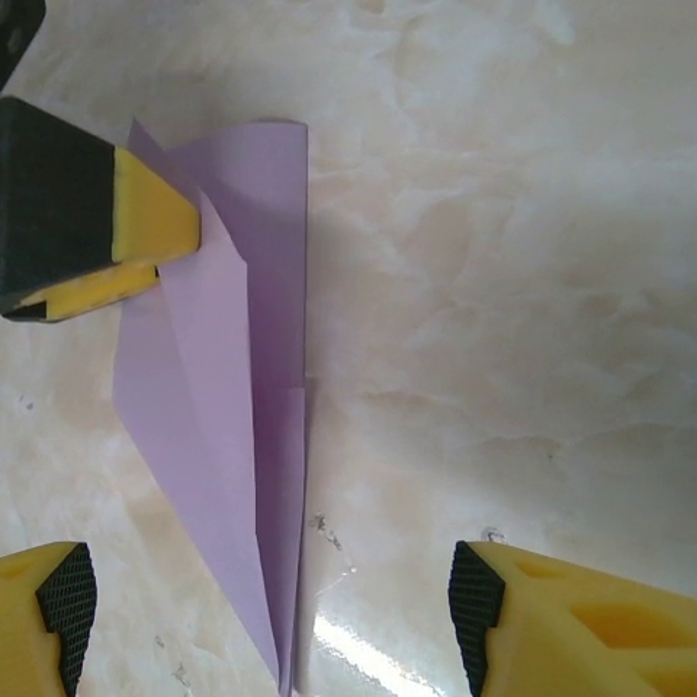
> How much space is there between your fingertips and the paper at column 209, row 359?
It's 120 mm.
